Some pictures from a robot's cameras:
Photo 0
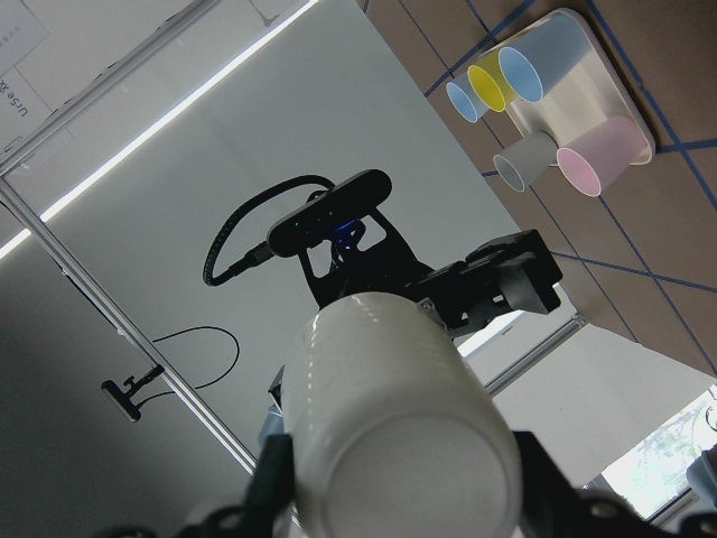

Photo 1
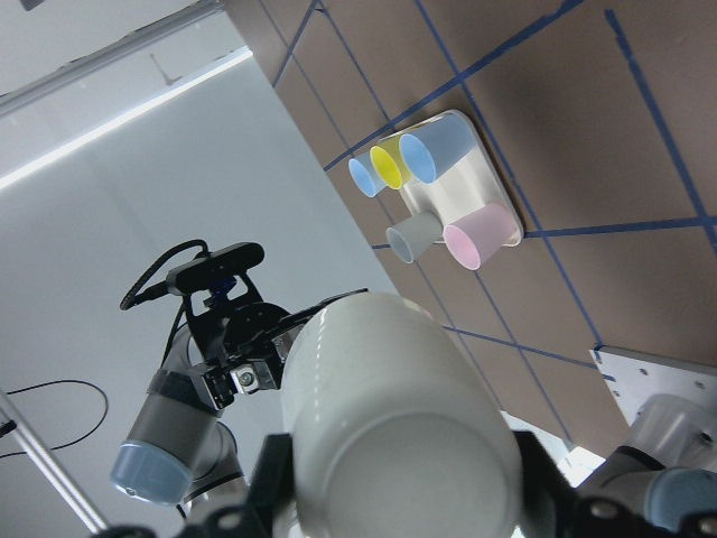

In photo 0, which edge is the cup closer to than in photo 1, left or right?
Right
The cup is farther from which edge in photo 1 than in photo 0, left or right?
Right
